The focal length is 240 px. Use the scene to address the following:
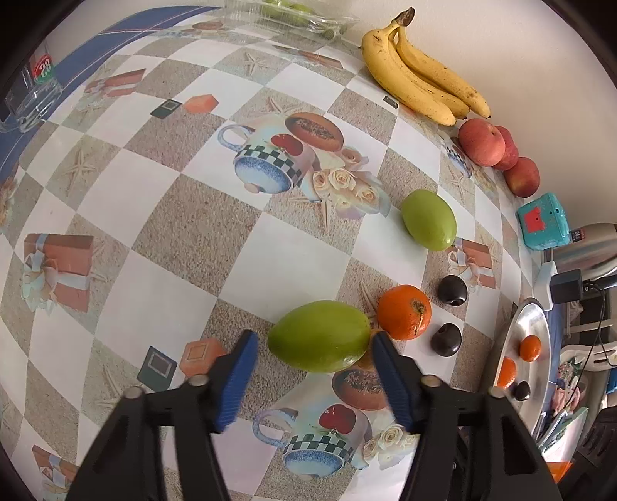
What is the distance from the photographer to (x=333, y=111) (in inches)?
7.30

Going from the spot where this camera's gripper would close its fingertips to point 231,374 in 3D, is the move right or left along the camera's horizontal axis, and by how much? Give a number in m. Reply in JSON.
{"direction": "left", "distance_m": 0.031}

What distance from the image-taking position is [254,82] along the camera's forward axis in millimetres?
167

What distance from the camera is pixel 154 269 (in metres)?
0.118

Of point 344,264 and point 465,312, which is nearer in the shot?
point 344,264

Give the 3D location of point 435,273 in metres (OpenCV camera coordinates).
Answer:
(0.105, 0.002, 0.184)

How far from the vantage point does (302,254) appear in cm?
15.0

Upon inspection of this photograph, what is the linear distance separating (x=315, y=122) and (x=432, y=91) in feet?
0.675

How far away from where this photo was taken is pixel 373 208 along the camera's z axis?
175 mm

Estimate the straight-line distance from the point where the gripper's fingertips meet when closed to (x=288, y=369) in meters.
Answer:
0.028

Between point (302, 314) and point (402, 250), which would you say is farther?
point (402, 250)

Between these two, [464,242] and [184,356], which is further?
[464,242]

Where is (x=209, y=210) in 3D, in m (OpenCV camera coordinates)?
(-0.065, -0.038, 0.136)

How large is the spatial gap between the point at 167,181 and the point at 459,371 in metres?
0.282

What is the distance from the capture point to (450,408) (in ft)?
0.192

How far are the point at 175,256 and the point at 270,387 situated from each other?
3.76 inches

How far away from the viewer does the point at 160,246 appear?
0.399 feet

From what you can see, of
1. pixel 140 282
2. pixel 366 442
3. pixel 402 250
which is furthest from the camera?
pixel 402 250

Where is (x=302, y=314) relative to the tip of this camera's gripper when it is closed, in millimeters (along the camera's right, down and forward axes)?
(-5, -14, -15)

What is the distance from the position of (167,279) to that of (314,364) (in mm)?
96

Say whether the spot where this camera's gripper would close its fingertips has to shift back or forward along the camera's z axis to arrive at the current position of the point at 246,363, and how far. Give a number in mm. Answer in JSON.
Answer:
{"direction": "back", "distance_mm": 34}

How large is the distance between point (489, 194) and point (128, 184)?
15.81 inches

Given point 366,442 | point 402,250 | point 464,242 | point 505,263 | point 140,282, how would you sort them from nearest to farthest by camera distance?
point 140,282, point 366,442, point 402,250, point 464,242, point 505,263

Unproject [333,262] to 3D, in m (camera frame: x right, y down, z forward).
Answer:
(0.014, -0.006, 0.155)

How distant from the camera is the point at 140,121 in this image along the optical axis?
0.128 meters

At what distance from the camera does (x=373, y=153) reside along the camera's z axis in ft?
0.619

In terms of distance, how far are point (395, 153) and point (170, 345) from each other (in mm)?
238
